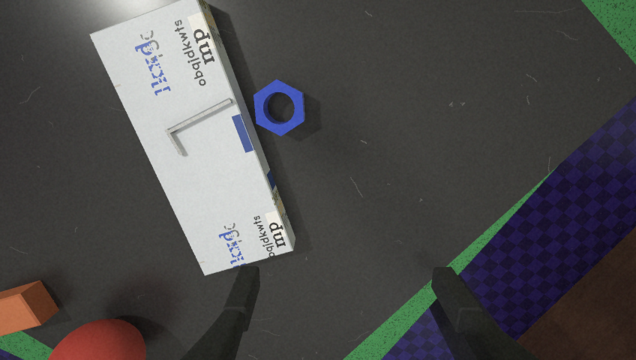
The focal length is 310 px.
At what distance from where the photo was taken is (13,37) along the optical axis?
8.27 inches

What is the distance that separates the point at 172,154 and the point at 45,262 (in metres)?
0.17

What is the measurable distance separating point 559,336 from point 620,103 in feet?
3.82

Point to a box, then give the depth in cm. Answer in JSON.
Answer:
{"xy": [219, 148], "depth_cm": 20.7}

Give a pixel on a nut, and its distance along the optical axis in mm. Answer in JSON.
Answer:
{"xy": [265, 114], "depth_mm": 207}

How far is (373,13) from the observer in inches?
7.98

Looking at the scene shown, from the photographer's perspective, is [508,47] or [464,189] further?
[464,189]

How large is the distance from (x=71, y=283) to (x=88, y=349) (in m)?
0.07

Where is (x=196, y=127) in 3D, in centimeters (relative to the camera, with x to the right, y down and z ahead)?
(-8.0, -3.5, 20.3)

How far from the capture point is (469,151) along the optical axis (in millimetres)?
227

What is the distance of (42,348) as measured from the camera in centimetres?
28.4

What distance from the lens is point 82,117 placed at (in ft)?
0.74

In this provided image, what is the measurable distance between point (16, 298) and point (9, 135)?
0.424 feet

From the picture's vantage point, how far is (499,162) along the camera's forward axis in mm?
229

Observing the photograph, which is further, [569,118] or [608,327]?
[608,327]

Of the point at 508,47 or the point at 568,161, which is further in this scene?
the point at 568,161

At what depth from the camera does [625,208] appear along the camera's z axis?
1.00 m

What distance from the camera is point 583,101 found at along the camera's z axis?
0.22m

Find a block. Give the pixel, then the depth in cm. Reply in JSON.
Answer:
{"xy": [25, 307], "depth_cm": 24.7}

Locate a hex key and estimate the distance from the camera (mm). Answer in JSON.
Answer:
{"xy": [193, 121], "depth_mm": 198}

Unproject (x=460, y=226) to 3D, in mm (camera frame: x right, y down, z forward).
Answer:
(113, 37, 244)
